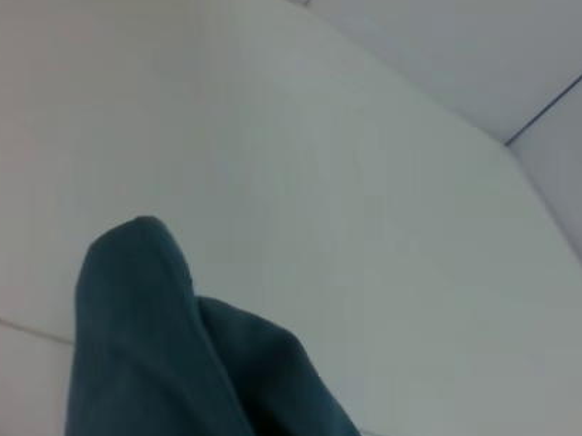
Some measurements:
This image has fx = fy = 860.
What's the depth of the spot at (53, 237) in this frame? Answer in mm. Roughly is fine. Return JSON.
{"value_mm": 402}

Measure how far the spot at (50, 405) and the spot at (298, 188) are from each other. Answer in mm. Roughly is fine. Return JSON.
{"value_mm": 330}

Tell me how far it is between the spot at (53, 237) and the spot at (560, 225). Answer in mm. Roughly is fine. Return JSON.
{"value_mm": 812}

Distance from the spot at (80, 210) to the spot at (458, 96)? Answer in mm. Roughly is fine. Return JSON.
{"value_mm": 754}

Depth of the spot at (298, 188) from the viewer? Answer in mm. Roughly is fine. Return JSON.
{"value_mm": 630}

